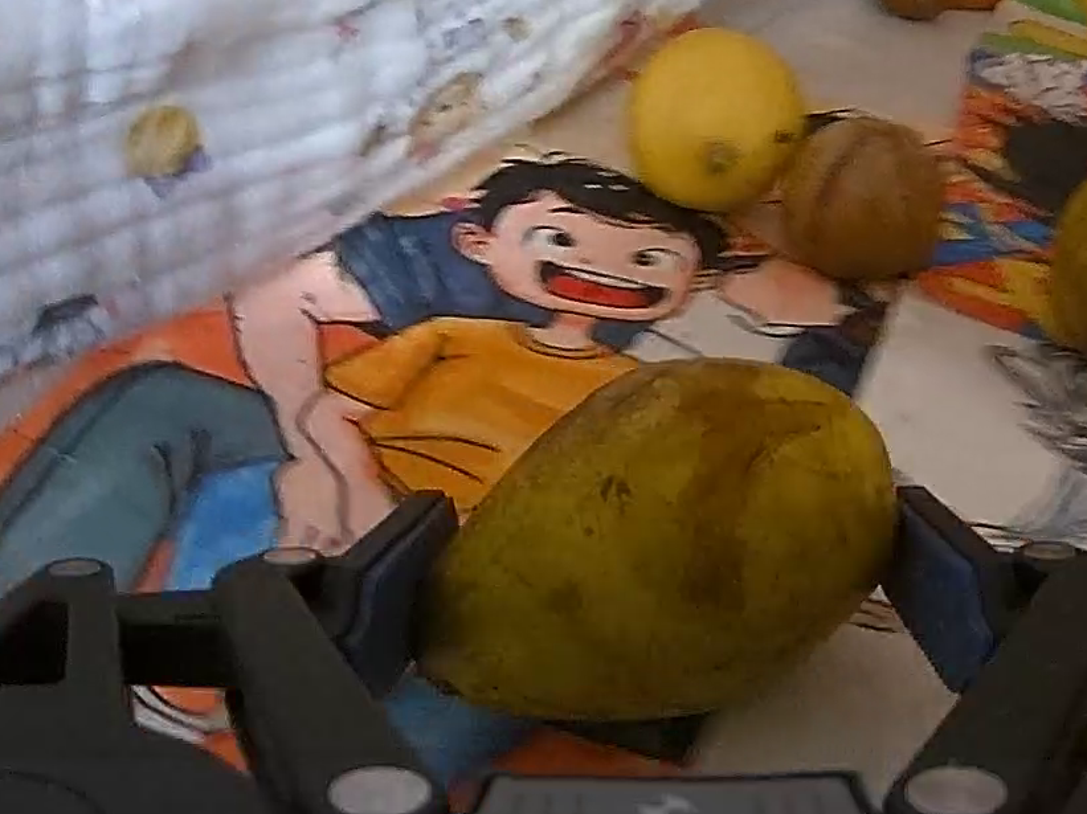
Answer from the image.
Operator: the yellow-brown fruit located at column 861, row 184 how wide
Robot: Around 1.7 in across.
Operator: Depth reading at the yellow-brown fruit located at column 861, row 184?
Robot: Roughly 10.2 in.
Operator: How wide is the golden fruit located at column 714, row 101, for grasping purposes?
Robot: Roughly 1.9 in.
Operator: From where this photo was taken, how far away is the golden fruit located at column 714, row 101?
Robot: The depth is 10.6 in.
